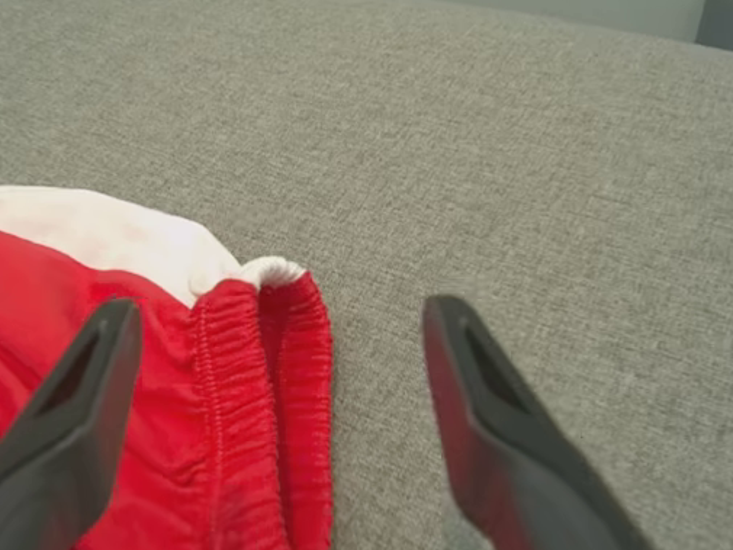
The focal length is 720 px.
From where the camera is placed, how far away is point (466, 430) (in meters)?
0.090

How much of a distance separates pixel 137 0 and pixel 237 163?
12.6 centimetres

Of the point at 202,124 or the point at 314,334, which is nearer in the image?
the point at 314,334

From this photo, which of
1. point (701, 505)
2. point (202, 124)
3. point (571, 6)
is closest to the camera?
point (701, 505)

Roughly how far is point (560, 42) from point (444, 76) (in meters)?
0.041

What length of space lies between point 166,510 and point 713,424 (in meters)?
0.123

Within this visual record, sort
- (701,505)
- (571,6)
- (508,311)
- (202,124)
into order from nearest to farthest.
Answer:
(701,505), (508,311), (202,124), (571,6)

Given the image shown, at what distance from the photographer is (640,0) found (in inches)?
20.63

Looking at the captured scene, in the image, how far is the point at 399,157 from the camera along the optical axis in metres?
0.229

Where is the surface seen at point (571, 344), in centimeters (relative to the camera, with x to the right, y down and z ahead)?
(5.0, 1.7, 18.6)

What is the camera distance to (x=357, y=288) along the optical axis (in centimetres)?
19.7

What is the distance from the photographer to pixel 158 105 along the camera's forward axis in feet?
0.852

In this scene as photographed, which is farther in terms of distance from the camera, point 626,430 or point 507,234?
point 507,234

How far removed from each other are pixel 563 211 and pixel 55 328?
0.143m

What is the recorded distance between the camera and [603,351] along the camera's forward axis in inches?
7.25

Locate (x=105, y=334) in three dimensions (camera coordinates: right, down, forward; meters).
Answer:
(-0.035, 0.008, 0.094)

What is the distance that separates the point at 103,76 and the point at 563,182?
0.586 ft

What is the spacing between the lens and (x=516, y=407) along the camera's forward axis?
3.56 inches

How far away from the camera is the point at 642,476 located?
16.6 centimetres

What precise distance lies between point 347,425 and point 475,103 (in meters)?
0.122

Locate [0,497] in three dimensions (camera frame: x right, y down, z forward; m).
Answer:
(-0.037, 0.023, 0.069)

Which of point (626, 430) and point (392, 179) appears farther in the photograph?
point (392, 179)

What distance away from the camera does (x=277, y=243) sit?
20.8cm
